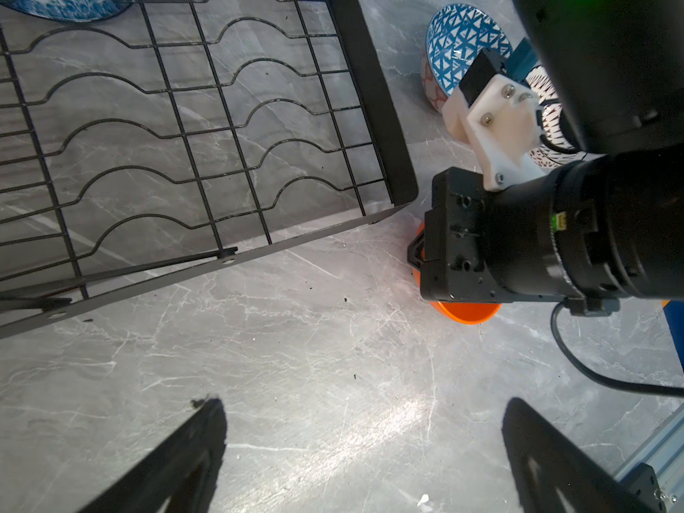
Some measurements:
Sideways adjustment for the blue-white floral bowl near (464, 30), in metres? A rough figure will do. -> Right: 0.12 m
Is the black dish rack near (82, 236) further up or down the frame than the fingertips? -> Up
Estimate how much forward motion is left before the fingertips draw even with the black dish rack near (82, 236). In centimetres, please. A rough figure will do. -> 14 cm
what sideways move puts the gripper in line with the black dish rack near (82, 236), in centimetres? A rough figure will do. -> Left: 21 cm
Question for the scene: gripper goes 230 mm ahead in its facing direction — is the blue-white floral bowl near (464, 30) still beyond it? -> Yes
